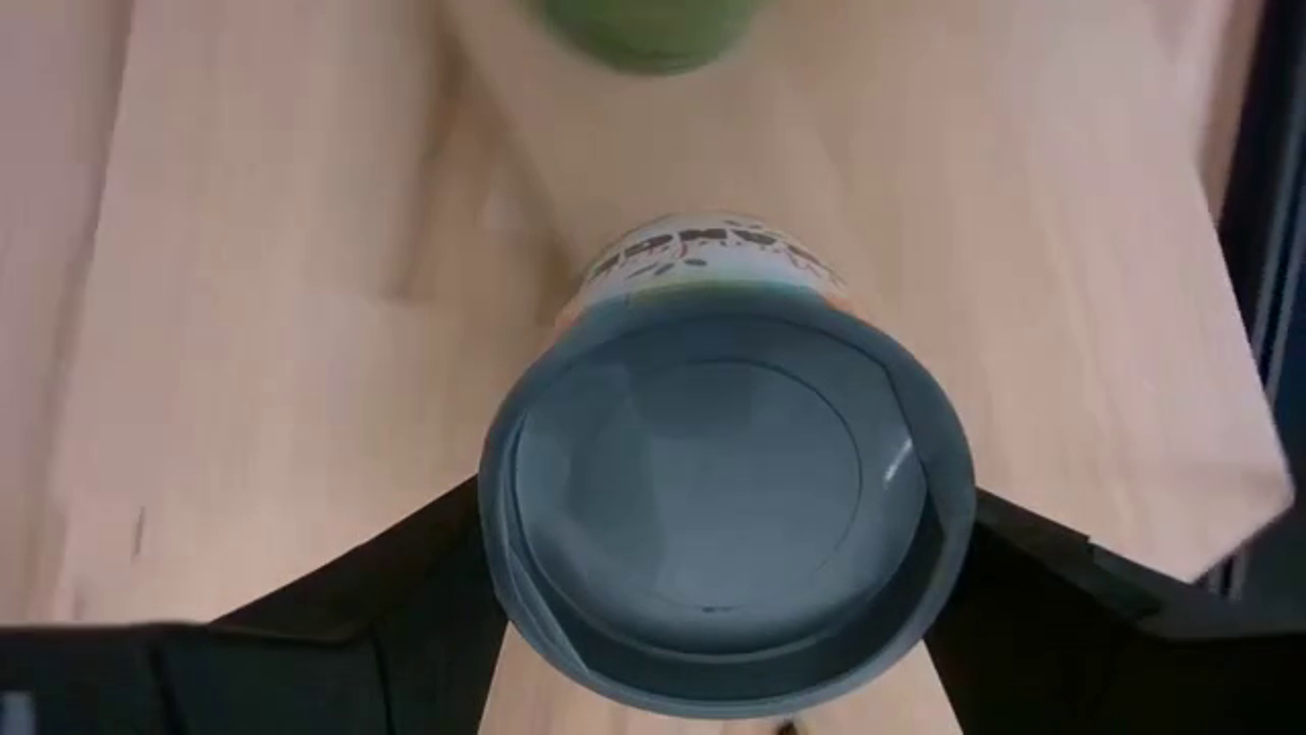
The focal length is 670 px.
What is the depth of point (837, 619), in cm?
9.1
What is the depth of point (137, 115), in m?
0.169
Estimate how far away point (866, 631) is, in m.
0.089
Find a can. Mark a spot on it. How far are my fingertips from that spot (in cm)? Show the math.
Where the fingertips would meet: pixel (712, 486), depth: about 10.9 cm
Can: pixel (727, 480), depth: about 8.7 cm
Forward = object depth - fingertip depth = 8.7 - 10.9 = -2.2 cm
Right of the fingertips: about 0.0 cm
Down from the fingertips: about -0.4 cm
Distance = sqrt(forward^2 + right^2 + down^2) = sqrt((-2.2)^2 + 0.0^2 + (-0.4)^2) = 2.2 cm
